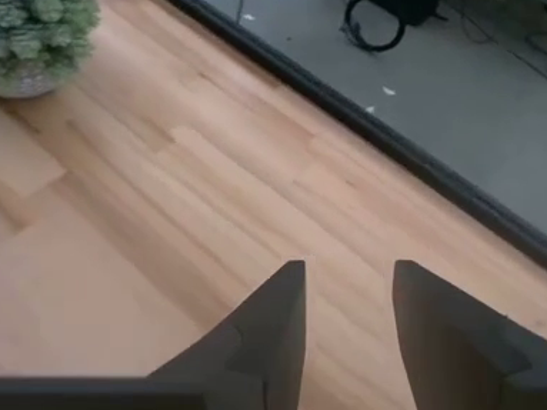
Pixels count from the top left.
**Question:** How far away does the point at <73, 90> sit from the point where this was shot (metres)?
**Answer:** 0.474 metres

**Question:** Looking at this photo, is the point at <72, 286> farther from the camera than the point at <462, 65>? Answer yes or no.
**Answer:** no

**Question:** The point at <73, 90> to the point at <3, 63>, how far (metres)?
**Answer:** 0.091 metres

**Question:** Quick check: how far is the point at <203, 13> from the point at <537, 295> (metres)?
**Answer:** 0.495 metres

**Question:** Which sits in front relative to the camera, the point at <537, 295> or the point at <203, 13>?
**Answer:** the point at <537, 295>

**Question:** How much distance separates the camera from the point at <42, 226> (metres)?
**Answer:** 0.383 metres

